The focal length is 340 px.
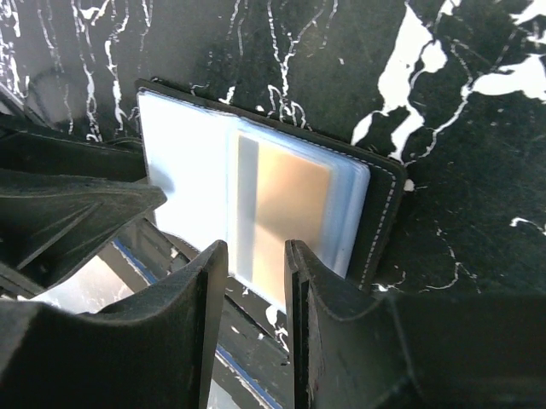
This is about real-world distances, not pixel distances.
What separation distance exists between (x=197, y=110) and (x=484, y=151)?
0.12 m

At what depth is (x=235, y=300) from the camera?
231 millimetres

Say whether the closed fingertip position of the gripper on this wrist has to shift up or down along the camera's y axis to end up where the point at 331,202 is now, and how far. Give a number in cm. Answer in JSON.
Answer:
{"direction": "up", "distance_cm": 1.9}

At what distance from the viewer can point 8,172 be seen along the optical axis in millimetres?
147

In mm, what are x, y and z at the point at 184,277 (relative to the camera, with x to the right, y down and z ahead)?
(-26, 21, 100)

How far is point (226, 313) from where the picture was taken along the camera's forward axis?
0.25 metres

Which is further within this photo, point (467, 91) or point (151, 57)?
point (151, 57)

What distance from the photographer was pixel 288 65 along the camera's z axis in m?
0.13

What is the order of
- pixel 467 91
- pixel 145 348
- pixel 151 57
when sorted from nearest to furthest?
pixel 145 348 → pixel 467 91 → pixel 151 57

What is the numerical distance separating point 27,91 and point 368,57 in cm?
33.3

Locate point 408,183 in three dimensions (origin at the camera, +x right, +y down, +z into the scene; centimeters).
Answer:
(4.9, -0.9, 12.2)

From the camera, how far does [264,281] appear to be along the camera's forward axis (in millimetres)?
180

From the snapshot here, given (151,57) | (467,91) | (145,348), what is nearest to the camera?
(145,348)

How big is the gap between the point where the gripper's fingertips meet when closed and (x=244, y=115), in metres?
0.06

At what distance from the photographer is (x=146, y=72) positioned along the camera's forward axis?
19.0cm

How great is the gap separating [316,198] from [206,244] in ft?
0.30

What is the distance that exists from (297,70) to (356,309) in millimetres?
96

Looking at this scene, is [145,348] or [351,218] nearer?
[145,348]

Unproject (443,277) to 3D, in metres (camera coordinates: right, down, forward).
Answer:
(0.065, 0.027, 0.129)

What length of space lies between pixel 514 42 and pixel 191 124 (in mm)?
133

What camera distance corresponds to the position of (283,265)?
16.6cm

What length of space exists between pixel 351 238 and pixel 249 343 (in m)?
0.15

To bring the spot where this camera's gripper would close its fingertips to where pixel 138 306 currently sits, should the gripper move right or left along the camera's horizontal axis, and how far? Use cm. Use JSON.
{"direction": "left", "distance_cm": 2.3}

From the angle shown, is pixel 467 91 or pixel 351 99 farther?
pixel 351 99

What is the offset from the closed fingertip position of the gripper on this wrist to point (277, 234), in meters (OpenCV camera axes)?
(0.010, -0.004, 0.010)

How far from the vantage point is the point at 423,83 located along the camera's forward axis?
0.11m

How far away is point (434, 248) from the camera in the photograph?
0.13m
